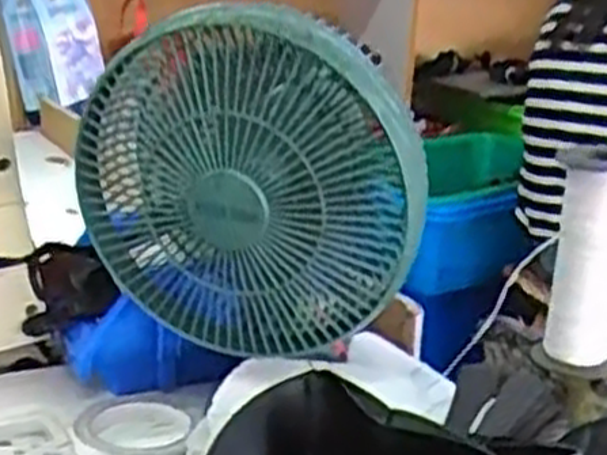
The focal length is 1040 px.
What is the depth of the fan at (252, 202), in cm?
71.6
